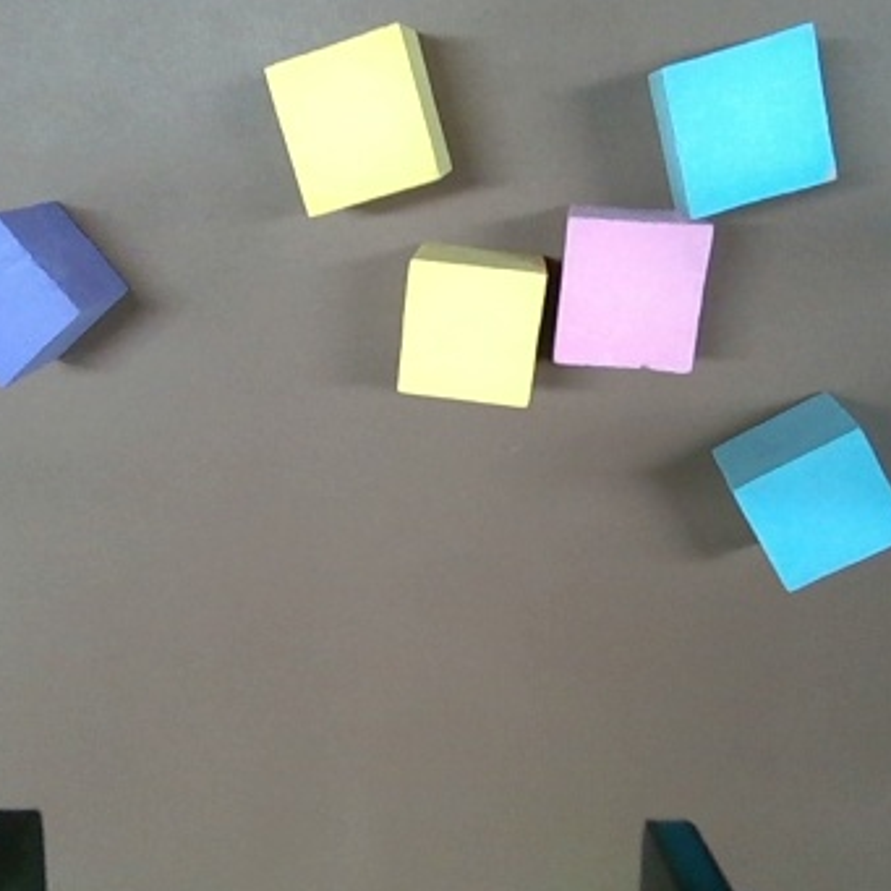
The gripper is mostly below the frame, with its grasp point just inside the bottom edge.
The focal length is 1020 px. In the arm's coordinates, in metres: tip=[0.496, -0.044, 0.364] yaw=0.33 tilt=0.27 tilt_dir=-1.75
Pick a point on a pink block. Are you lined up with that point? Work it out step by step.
Pink block: at (636, 267)
Where the gripper would land: (482, 380)
Gap right in the image: about 0.068 m
Gap up in the image: about 0.063 m
Image right, in the arm's axes = (cos(yaw), sin(yaw)) = (cos(0.33), sin(0.33)) = (0.946, 0.324)
Image up, in the arm's axes = (-sin(yaw), cos(yaw)) = (-0.324, 0.946)
Move = gap right * image right + gap up * image up = 0.068 * (0.946, 0.324) + 0.063 * (-0.324, 0.946) = (0.044, 0.082) m
Target = tip + move = (0.496, -0.044) + (0.044, 0.082) = (0.540, 0.038) m
Distance to move = sqrt(0.044^2 + 0.082^2) = 0.093 m
Lined up (within 0.02 m)? 0.093 >= 0.02, so no
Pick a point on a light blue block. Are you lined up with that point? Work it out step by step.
Light blue block: at (740, 111)
Where the gripper would land: (482, 380)
Gap right in the image: about 0.106 m
Gap up in the image: about 0.125 m
Image right, in the arm's axes = (cos(yaw), sin(yaw)) = (cos(0.33), sin(0.33)) = (0.946, 0.324)
Image up, in the arm's axes = (-sin(yaw), cos(yaw)) = (-0.324, 0.946)
Move = gap right * image right + gap up * image up = 0.106 * (0.946, 0.324) + 0.125 * (-0.324, 0.946) = (0.060, 0.153) m
Target = tip + move = (0.496, -0.044) + (0.060, 0.153) = (0.556, 0.109) m
Distance to move = sqrt(0.060^2 + 0.153^2) = 0.164 m
Lined up (within 0.02 m)? 0.164 >= 0.02, so no
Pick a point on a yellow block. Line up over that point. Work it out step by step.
Yellow block: at (356, 100)
Where the gripper would land: (482, 380)
Gap right in the image: about -0.049 m
Gap up in the image: about 0.133 m
Image right, in the arm's axes = (cos(yaw), sin(yaw)) = (cos(0.33), sin(0.33)) = (0.946, 0.324)
Image up, in the arm's axes = (-sin(yaw), cos(yaw)) = (-0.324, 0.946)
Move = gap right * image right + gap up * image up = -0.049 * (0.946, 0.324) + 0.133 * (-0.324, 0.946) = (-0.089, 0.110) m
Target = tip + move = (0.496, -0.044) + (-0.089, 0.110) = (0.407, 0.066) m
Distance to move = sqrt((-0.089)^2 + 0.110^2) = 0.141 m
Lined up already (within 0.02 m)? 0.141 >= 0.02, so no
